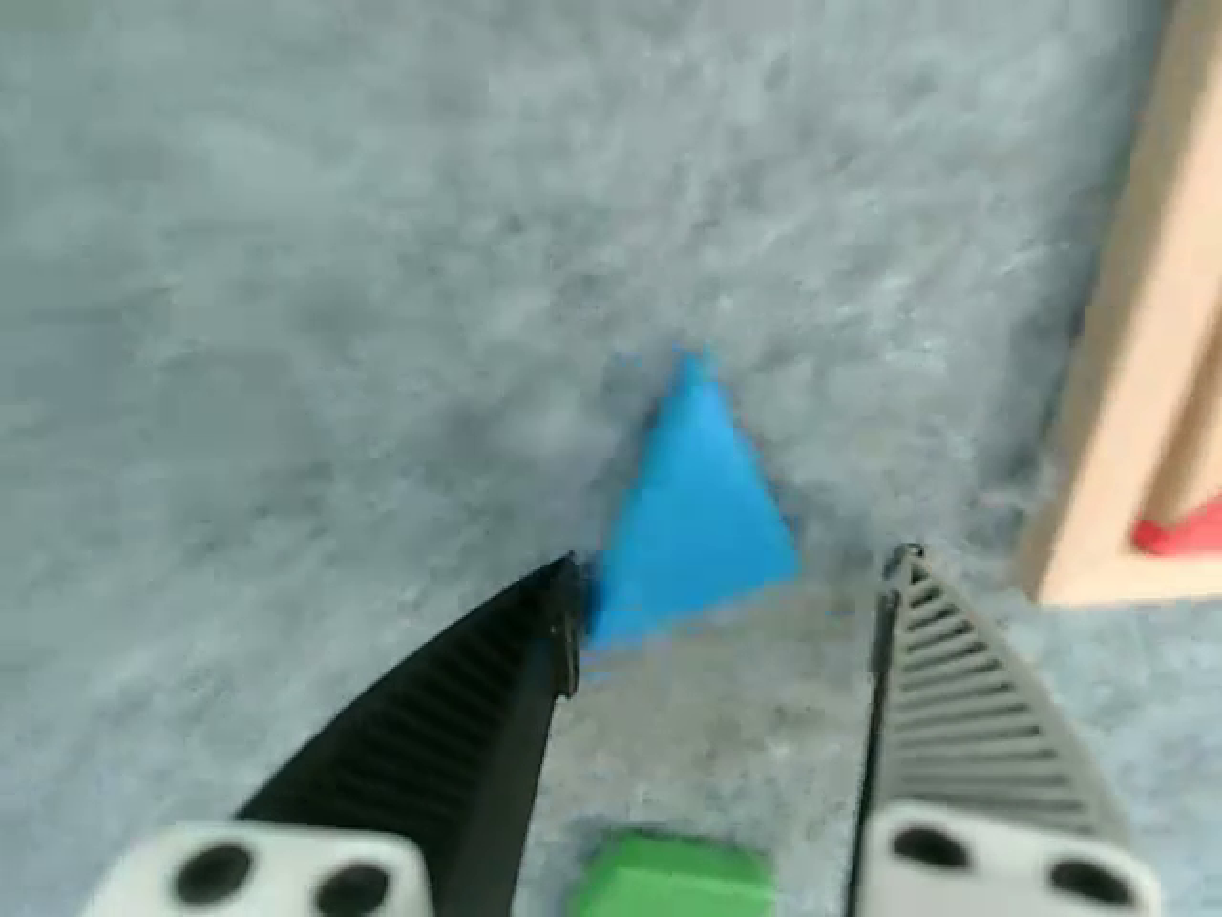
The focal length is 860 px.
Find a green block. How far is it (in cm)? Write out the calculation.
Location: (646, 877)
Edge pixels: (587, 875), (770, 875)
Apparent span = 770 - 587 = 183 px
True span: about 3.5 cm
Depth = focal length * true span / apparent span = 860 * 3.5 / 183 = 16.4 cm
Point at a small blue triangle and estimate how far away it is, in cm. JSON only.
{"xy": [701, 539], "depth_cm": 11.2}
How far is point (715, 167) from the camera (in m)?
0.09
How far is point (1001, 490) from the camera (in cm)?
12.1
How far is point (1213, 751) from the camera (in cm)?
16.5
